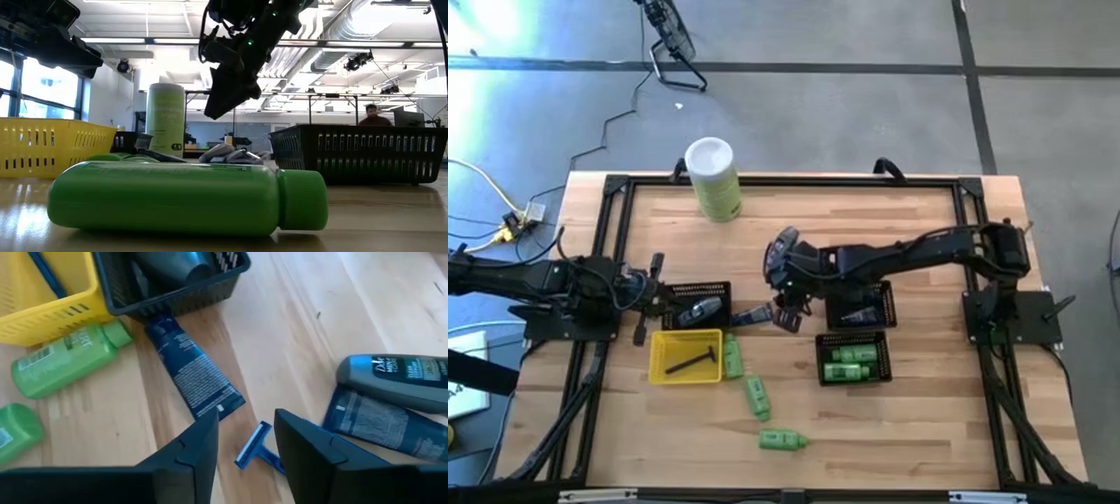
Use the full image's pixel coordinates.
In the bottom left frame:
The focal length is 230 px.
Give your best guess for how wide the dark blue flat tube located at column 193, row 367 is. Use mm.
I'd estimate 35mm.
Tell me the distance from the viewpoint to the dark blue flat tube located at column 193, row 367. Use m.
Close to 0.187m.
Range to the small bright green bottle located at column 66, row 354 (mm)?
I'd say 187mm.
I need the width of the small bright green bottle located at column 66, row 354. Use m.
My estimate is 0.035m.
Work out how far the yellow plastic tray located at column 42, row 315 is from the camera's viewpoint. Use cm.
Depth: 17.3cm.
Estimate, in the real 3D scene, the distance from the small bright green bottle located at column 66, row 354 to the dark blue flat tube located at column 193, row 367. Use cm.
10.6cm or so.
